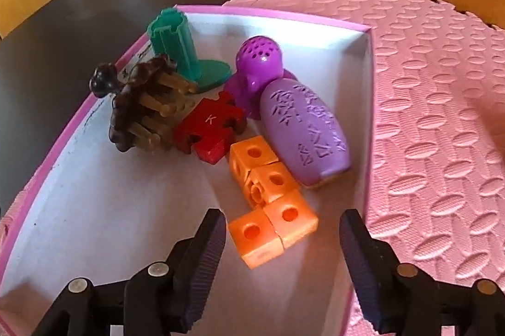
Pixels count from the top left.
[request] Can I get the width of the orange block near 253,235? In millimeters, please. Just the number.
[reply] 19
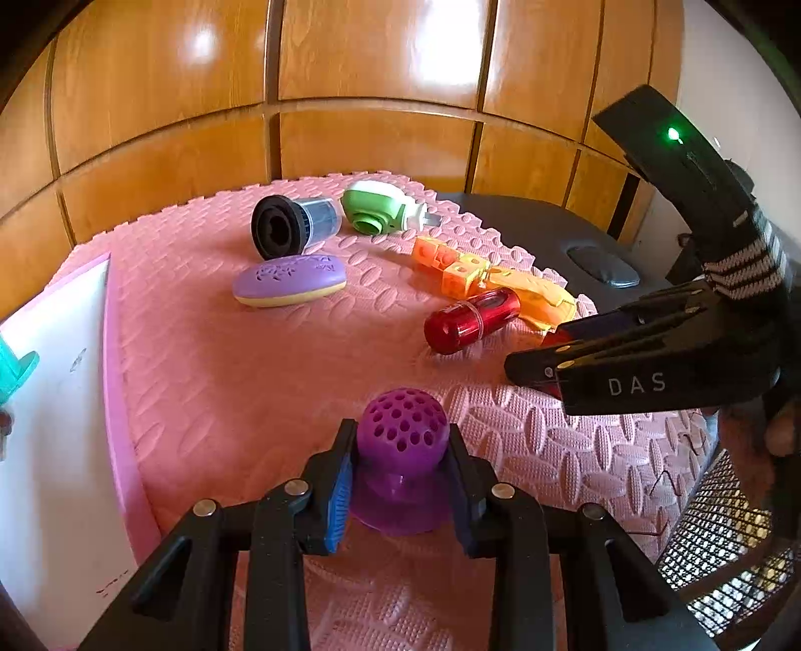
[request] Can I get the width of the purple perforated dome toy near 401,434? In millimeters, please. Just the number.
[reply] 27
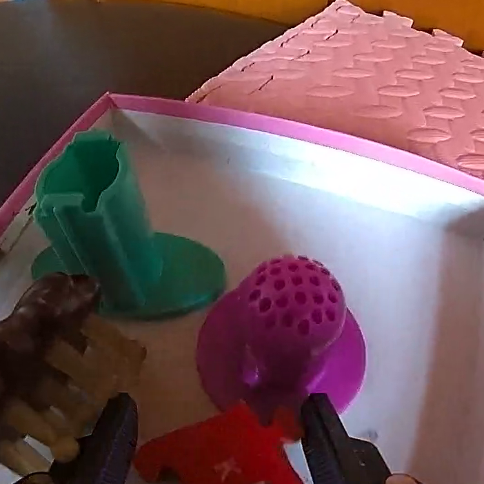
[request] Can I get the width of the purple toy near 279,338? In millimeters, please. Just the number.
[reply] 56
